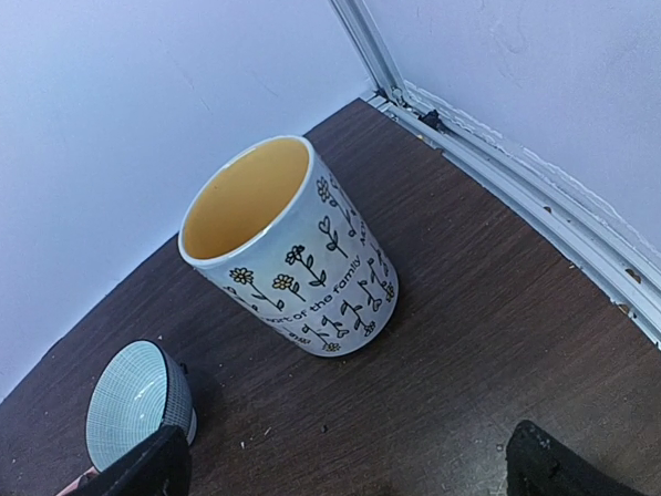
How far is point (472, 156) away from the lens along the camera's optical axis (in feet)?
1.035

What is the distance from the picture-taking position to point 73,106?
14.34 inches

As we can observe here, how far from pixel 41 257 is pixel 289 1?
49.7cm

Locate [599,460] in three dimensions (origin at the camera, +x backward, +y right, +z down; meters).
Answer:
(-0.129, 0.130, 0.103)

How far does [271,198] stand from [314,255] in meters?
0.068

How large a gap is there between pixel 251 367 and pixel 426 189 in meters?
0.197

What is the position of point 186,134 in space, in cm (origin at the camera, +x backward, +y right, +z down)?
(-43.7, -18.2, -14.3)

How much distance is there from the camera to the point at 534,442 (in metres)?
0.075

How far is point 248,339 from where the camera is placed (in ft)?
0.967

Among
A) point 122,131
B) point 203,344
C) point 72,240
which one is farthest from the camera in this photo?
point 72,240

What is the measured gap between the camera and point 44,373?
46.9cm

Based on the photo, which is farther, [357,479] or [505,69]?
[505,69]

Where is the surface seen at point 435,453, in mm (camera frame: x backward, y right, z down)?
(-176, 56, 110)

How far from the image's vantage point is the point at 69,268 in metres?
0.477

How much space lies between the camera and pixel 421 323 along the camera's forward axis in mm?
229

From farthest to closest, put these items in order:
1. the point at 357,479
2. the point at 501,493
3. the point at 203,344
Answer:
the point at 203,344 > the point at 357,479 > the point at 501,493

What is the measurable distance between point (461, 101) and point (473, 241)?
0.176 metres

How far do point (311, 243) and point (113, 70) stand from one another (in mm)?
375

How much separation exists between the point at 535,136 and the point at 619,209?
0.091 meters

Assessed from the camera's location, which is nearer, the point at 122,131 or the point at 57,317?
the point at 122,131

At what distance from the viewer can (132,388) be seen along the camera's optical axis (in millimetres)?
272

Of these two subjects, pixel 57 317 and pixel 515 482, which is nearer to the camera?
pixel 515 482

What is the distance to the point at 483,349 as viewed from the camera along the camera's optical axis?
0.649ft
